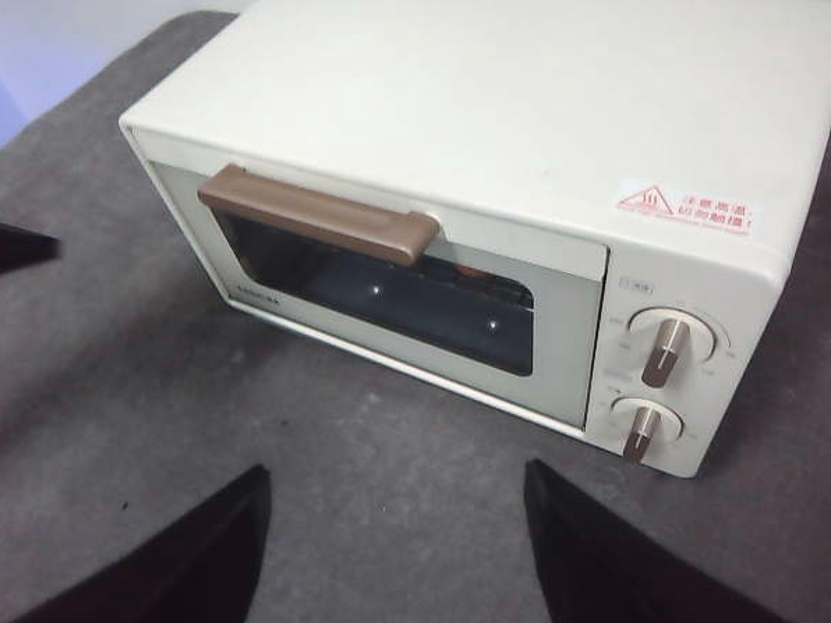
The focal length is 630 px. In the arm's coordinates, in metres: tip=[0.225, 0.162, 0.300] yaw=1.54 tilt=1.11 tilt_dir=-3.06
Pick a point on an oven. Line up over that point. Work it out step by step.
Oven: pixel (497, 183)
Spot straight below the gripper: below the image
Error right in the image ≈ 0.031 m
Error up in the image ≈ 0.181 m
Image right, in the arm's axes = (cos(yaw), sin(yaw)) = (cos(1.54), sin(1.54)) = (0.031, 1.000)
Image up, in the arm's axes = (-sin(yaw), cos(yaw)) = (-1.000, 0.031)
Move = error right × image right + error up × image up = 0.031 × (0.031, 1.000) + 0.181 × (-1.000, 0.031) = (-0.180, 0.037) m
New position = tip + move = (0.225, 0.162) + (-0.180, 0.037) = (0.045, 0.199) m
Length of the move = √((-0.180)² + 0.037²) = 0.184 m
Lined up before the move (within 0.02 m)? 0.184 ≥ 0.02, so no
